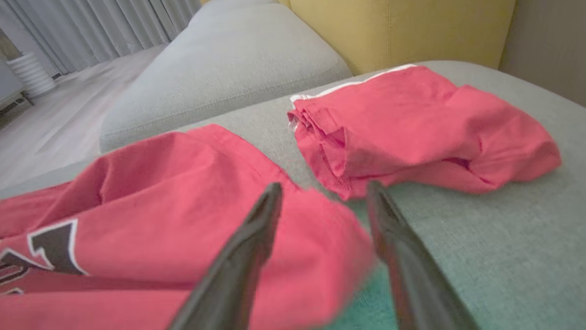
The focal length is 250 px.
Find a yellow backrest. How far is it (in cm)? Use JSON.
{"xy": [395, 15], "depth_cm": 45.0}
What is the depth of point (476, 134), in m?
0.161
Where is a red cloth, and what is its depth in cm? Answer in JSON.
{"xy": [398, 127], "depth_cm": 17.5}
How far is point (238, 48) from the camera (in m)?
0.612
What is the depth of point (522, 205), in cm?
15.8
